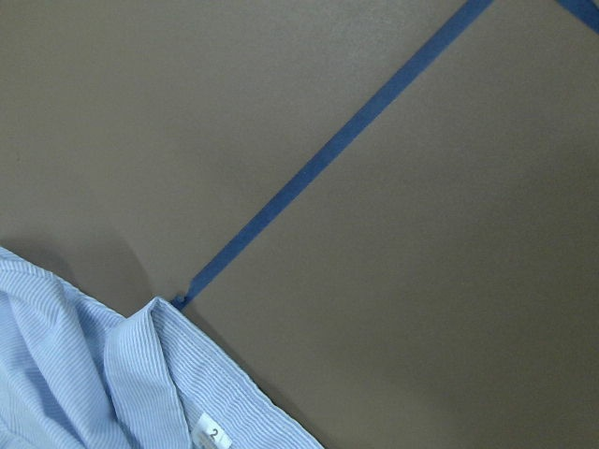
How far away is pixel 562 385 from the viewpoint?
199 mm

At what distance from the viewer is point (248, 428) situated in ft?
0.820

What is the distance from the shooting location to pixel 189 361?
26.9cm

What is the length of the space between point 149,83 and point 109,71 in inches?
1.60

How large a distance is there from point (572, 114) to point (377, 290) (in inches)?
4.97

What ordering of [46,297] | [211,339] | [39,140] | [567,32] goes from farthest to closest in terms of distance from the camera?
[39,140]
[46,297]
[211,339]
[567,32]

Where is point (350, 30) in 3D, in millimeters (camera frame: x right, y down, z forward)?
(28, -110, 246)

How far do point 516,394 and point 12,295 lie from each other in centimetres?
31.8

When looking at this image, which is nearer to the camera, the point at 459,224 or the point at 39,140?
the point at 459,224

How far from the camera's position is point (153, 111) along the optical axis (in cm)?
28.9

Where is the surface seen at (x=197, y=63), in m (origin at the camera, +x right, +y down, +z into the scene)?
(-0.066, -0.103, 0.278)

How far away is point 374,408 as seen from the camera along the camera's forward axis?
23.0 cm

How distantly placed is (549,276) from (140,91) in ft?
0.882

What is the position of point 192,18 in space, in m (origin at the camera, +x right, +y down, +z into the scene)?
(-0.071, -0.134, 0.283)

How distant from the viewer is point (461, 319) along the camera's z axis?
216mm

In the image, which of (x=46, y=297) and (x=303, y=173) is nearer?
(x=303, y=173)

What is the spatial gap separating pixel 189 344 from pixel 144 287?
0.050m

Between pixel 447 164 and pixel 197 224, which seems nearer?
pixel 447 164

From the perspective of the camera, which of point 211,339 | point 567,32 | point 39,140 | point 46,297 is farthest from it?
point 39,140

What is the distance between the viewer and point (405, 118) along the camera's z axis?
0.232 metres

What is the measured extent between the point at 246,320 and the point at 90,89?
0.204 metres

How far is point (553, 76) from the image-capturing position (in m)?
0.206

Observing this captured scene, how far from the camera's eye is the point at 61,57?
33.1 centimetres
